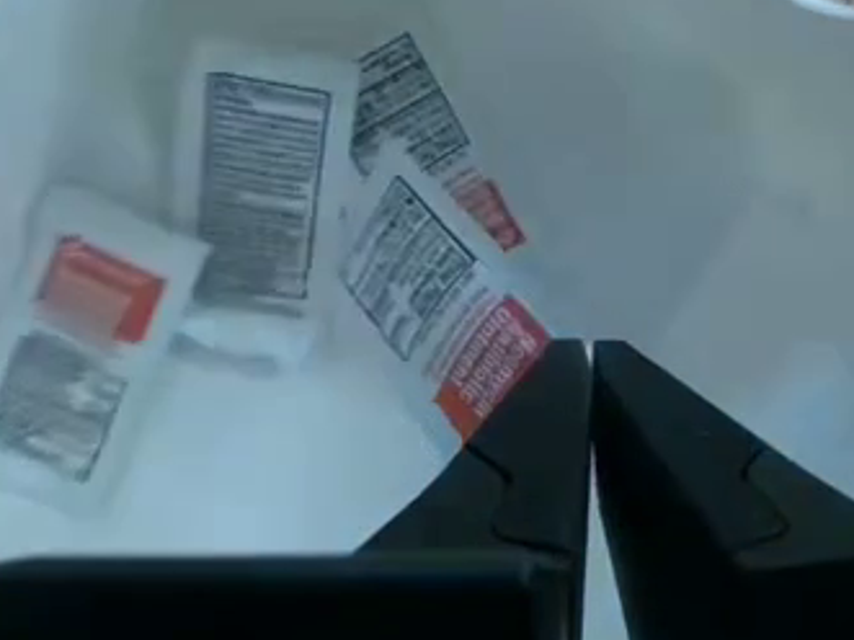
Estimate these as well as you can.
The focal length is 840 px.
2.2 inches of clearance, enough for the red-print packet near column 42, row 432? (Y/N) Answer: Y
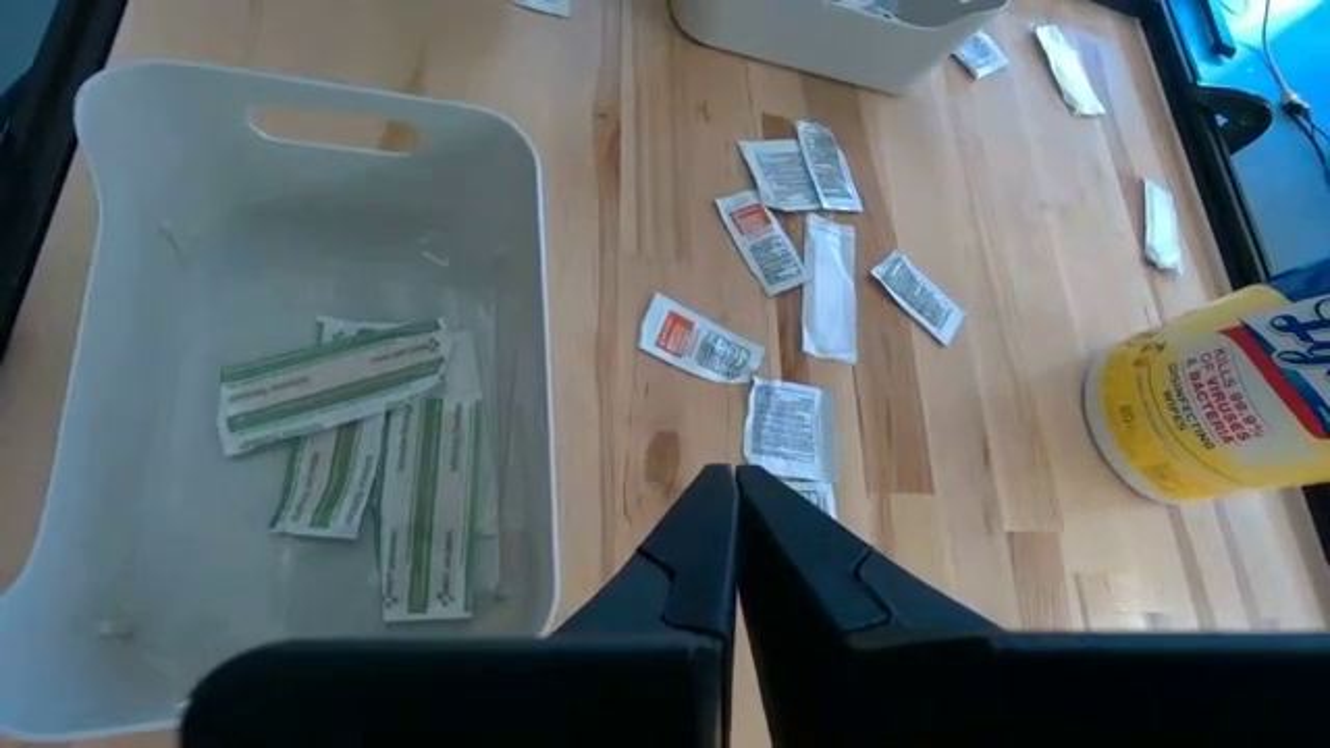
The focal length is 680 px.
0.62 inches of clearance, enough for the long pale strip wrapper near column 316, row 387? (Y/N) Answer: N
